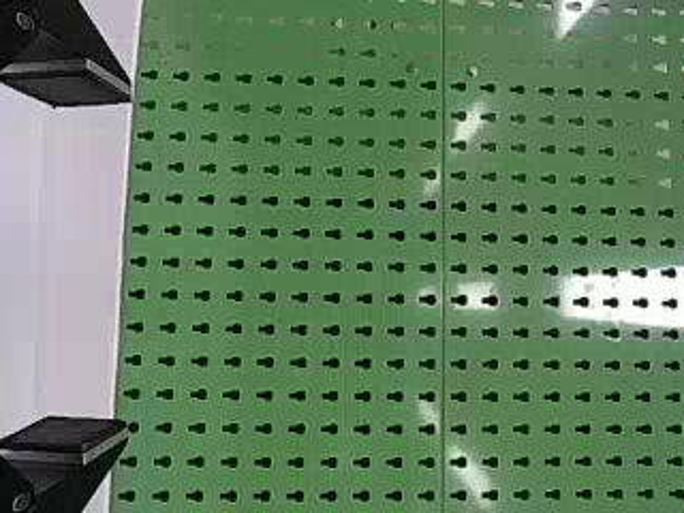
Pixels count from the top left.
What's the distance from my viewpoint to pixel (x=234, y=437)? In centimetres, please. Tell me briefly.

Close to 69.4 centimeters.

Tell me if pixel (x=33, y=140) is beyond 100 centimeters from the camera. Answer yes or no.

No.

Pixel (x=45, y=405) is how far from the camera? In centimetres, please. Tell me briefly.

Approximately 61.4 centimeters.

Distance of pixel (x=163, y=105) from the lens? In centimetres, please. Answer in a sentence.

It's 73.6 centimeters away.

Estimate depth: pixel (x=479, y=464). In centimetres, please. Answer in a sentence.

The camera is 70.6 centimeters from pixel (x=479, y=464).

